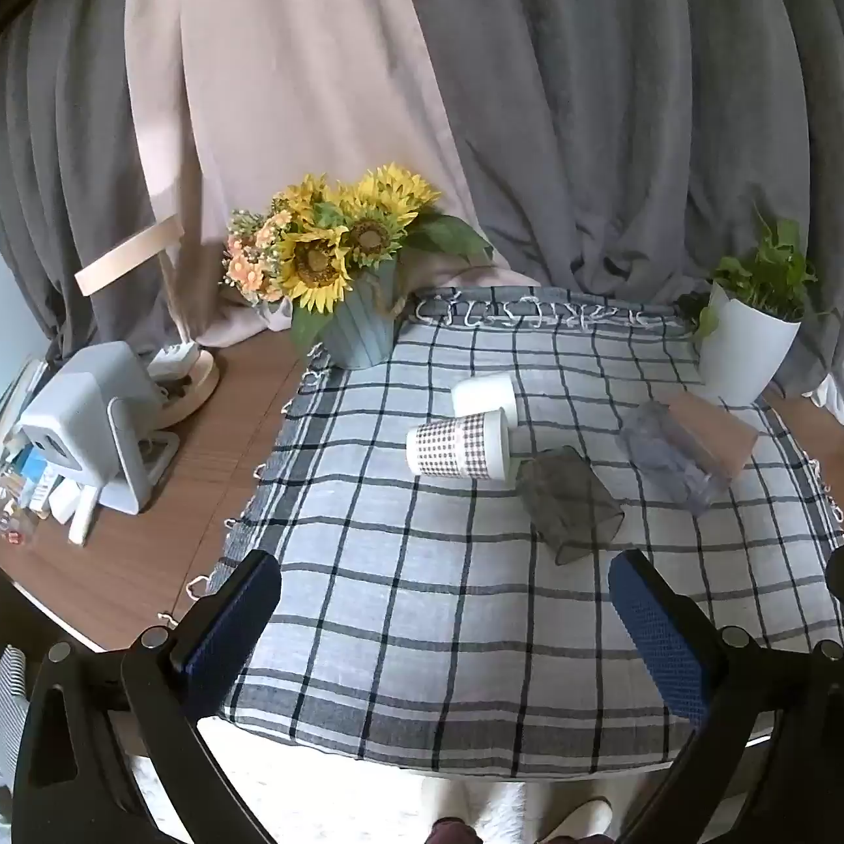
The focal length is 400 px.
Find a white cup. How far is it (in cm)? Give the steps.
Location: (480, 395)
Opposite edges: (453, 408), (515, 399)
Size in the image = √((515 - 453)² + (408 - 399)²) = 63 px
True size ≈ 6.5 cm
Depth = focal length × true size / size in the image = 400 × 6.5 / 63 = 41.3 cm
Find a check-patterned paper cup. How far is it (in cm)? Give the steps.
Location: (468, 445)
Opposite edges: (406, 445), (508, 445)
Size in the image = 508 - 406 = 102 px
True size ≈ 9.8 cm
Depth = focal length × true size / size in the image = 400 × 9.8 / 102 = 38.4 cm
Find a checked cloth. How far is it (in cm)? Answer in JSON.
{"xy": [429, 636], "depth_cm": 29.9}
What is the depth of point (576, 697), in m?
0.251
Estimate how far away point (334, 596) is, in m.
0.327
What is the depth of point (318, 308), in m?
0.394
